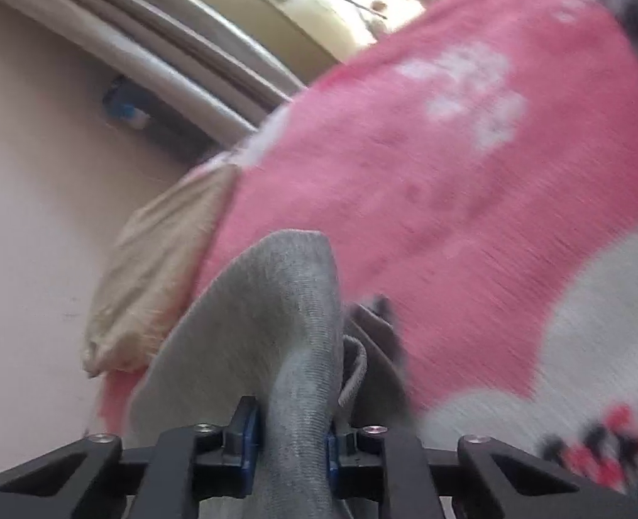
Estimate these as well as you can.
At what distance from the camera does the spot at pixel column 180, row 75 appear, in centimeters? Roughly is fine. Answer in JSON.
Answer:
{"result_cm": 140}
For this image, is the camera closer to the spot at pixel column 286, row 57 or not, when compared with the spot at pixel column 239, row 477? Answer in JSON.
Answer:
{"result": false}
Does the spot at pixel column 80, row 258 appear closer to the camera than the spot at pixel column 379, row 228 in this picture? Answer in JSON.
Answer:
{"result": false}
Estimate the true distance between the spot at pixel column 379, row 228 and the spot at pixel column 286, row 57. Give it in centimeters. Roughly is fine. Answer in JSON.
Answer:
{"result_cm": 168}
Which is the closer of the two, the spot at pixel column 425, row 361 or the spot at pixel column 188, row 24? Answer in JSON.
Answer:
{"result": "spot at pixel column 425, row 361"}
Report the point-to-point distance between the spot at pixel column 188, row 24 and the spot at pixel column 180, row 75. Give it in centimeters. Roughly is fine. Answer in JSON.
Answer:
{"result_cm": 20}
Find the real distance, not the image one, between the spot at pixel column 239, row 477 and the spot at pixel column 80, row 258. Give it in centimeters. Roughly is fine. Answer in JSON.
Answer:
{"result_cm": 148}
